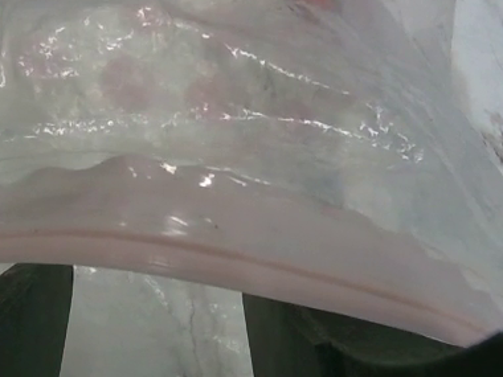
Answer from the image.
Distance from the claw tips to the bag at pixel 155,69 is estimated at 118mm.
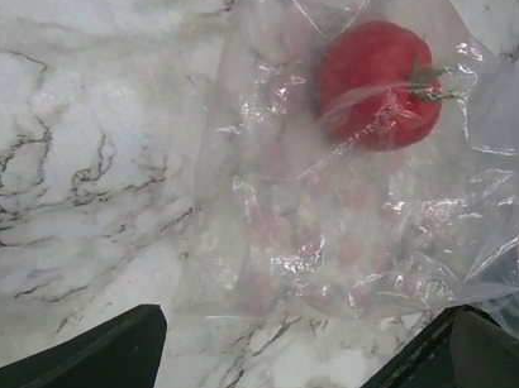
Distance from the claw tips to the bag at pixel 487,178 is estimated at 189mm.
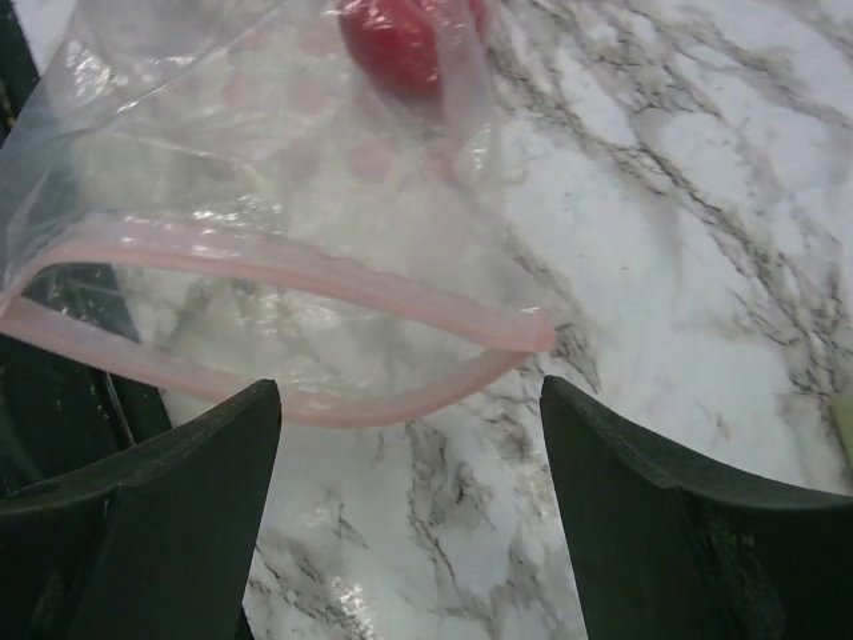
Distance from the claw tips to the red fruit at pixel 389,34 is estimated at 190mm.
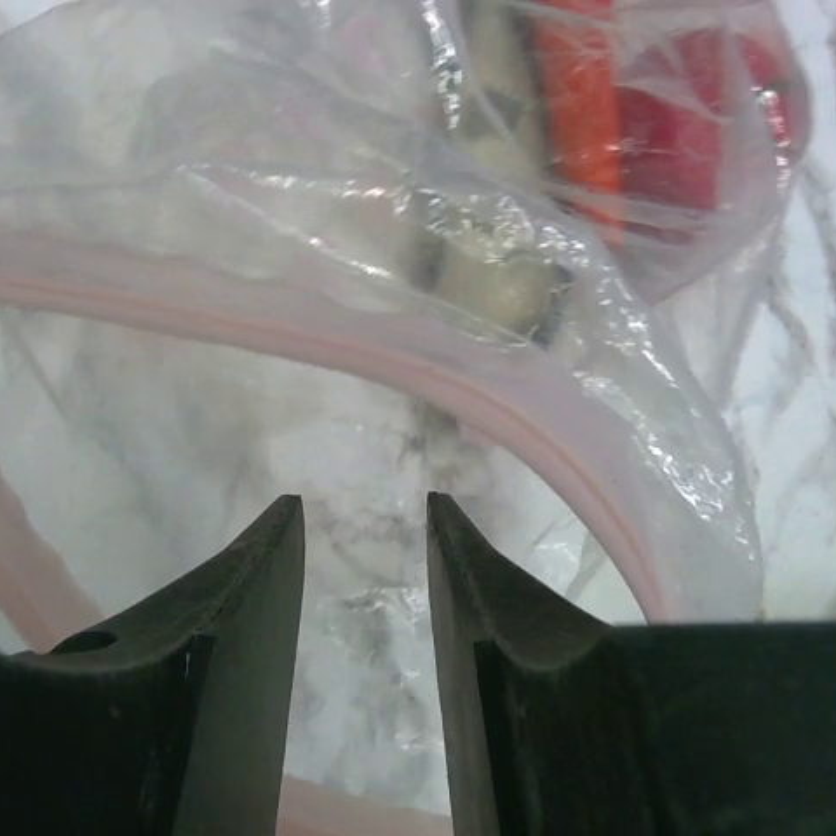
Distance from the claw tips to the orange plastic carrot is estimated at 227mm.
